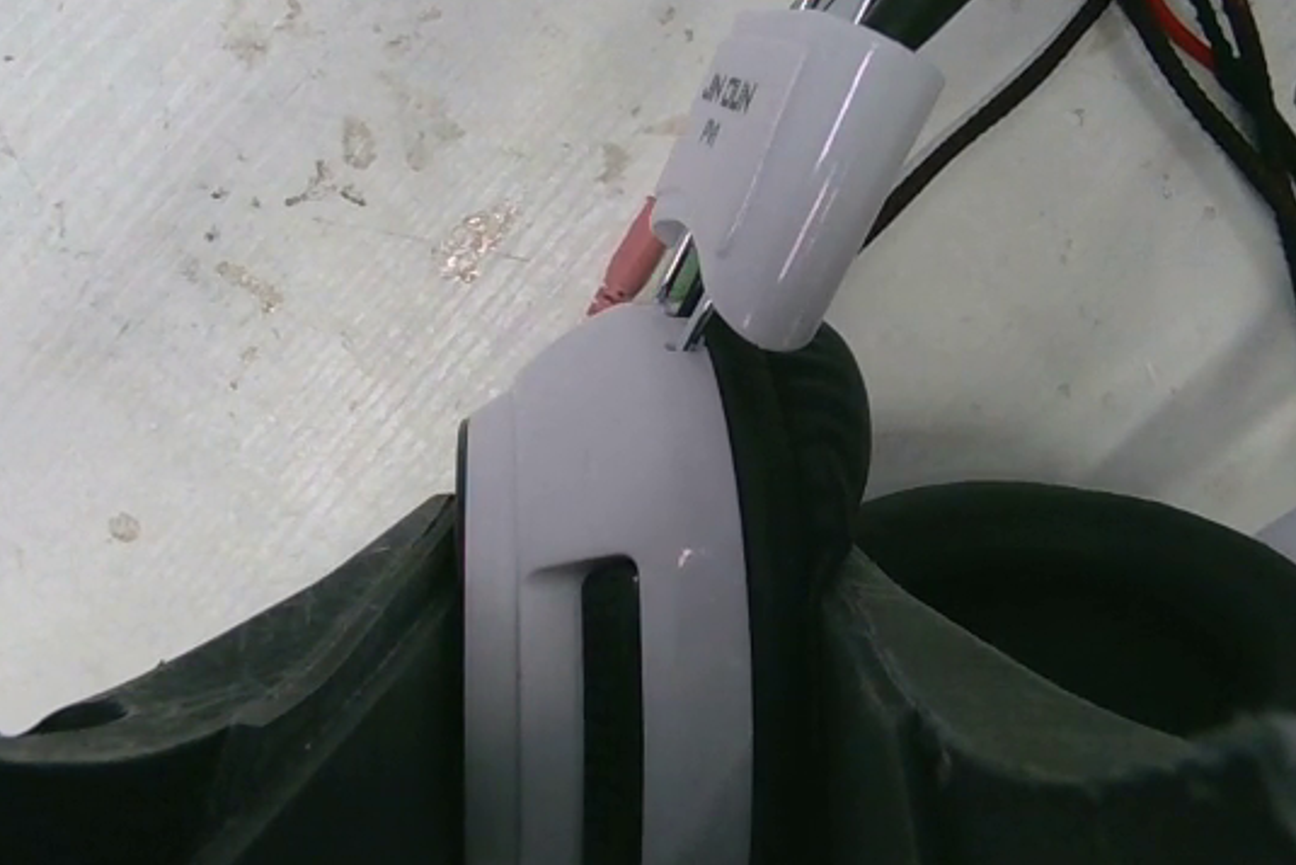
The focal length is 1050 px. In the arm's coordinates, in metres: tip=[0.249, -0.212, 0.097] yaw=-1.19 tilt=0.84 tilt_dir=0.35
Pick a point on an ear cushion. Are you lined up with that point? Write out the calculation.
Ear cushion: pixel (795, 403)
Where the gripper would land, going straight down: (629, 521)
Error right in the image ≈ 0.018 m
Error up in the image ≈ 0.019 m
Image right, in the arm's axes = (cos(yaw), sin(yaw)) = (cos(-1.19), sin(-1.19)) = (0.372, -0.928)
Image up, in the arm's axes = (-sin(yaw), cos(yaw)) = (0.928, 0.372)
Move = error right × image right + error up × image up = 0.018 × (0.372, -0.928) + 0.019 × (0.928, 0.372) = (0.024, -0.010) m
Goal = tip + move = (0.249, -0.212) + (0.024, -0.010) = (0.273, -0.222) m
Distance to move = √(0.024² + (-0.010)²) = 0.026 m
Lined up (within 0.02 m)? 0.026 ≥ 0.02, so no
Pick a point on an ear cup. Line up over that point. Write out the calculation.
Ear cup: pixel (1130, 597)
Where the gripper would land, going straight down: (629, 521)
Error right in the image ≈ 0.085 m
Error up in the image ≈ -0.017 m
Image right, in the arm's axes = (cos(yaw), sin(yaw)) = (cos(-1.19), sin(-1.19)) = (0.372, -0.928)
Image up, in the arm's axes = (-sin(yaw), cos(yaw)) = (0.928, 0.372)
Move = error right × image right + error up × image up = 0.085 × (0.372, -0.928) + (-0.017) × (0.928, 0.372) = (0.016, -0.085) m
Goal = tip + move = (0.249, -0.212) + (0.016, -0.085) = (0.265, -0.297) m
Distance to move = √(0.016² + (-0.085)²) = 0.086 m
Already lined up (within 0.02 m)? 0.086 ≥ 0.02, so no
